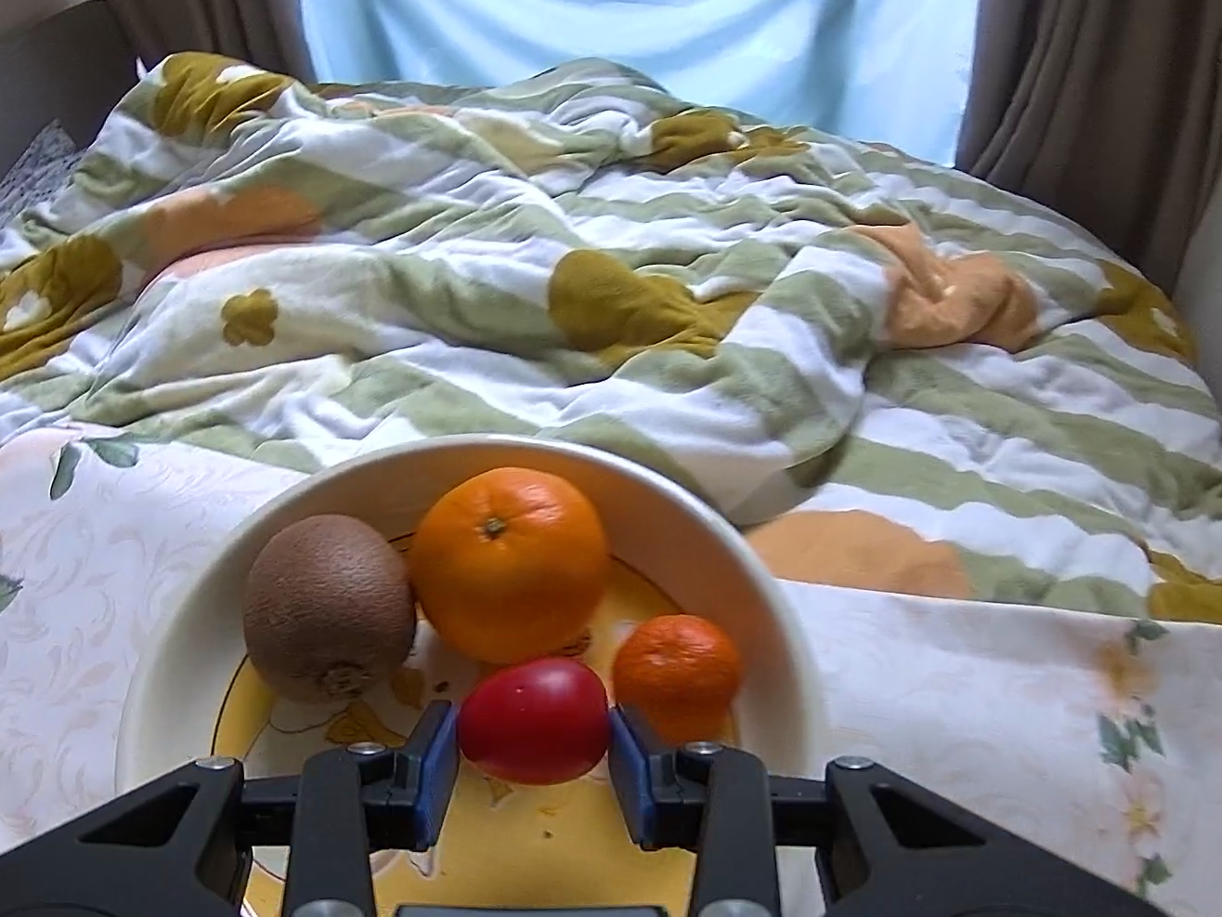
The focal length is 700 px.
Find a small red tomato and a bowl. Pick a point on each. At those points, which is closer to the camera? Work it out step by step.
Small red tomato: pixel (531, 727), depth ≈ 13.0 cm
Bowl: pixel (521, 848), depth ≈ 17.8 cm
Comparison: 13.0 < 17.8
Answer: small red tomato
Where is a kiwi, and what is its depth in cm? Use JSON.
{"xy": [331, 605], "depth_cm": 18.3}
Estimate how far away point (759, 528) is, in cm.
43.3
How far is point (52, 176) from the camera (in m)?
0.89
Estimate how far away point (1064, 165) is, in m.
0.74
